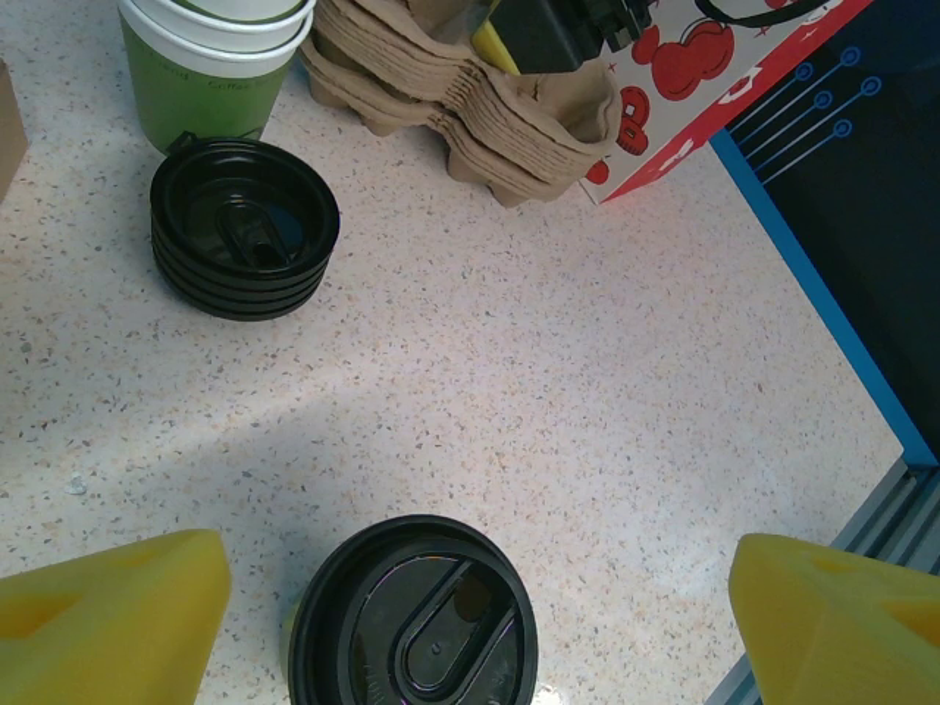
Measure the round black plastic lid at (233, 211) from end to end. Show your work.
Real size ≈ 8.9 cm
Opposite edges: (152, 211), (338, 211)
Apparent size = 338 − 152 = 186 px
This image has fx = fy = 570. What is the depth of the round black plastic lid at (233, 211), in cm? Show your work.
Distance = focal length × real size ÷ apparent size = 570 × 8.9 ÷ 186 = 27.3 cm
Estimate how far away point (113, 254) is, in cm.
30.2
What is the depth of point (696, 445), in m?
0.445
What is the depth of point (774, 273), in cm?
59.4
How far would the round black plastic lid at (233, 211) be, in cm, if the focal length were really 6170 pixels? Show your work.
Distance = focal length × real size ÷ apparent size = 6170 × 8.9 ÷ 186 = 295.2 cm
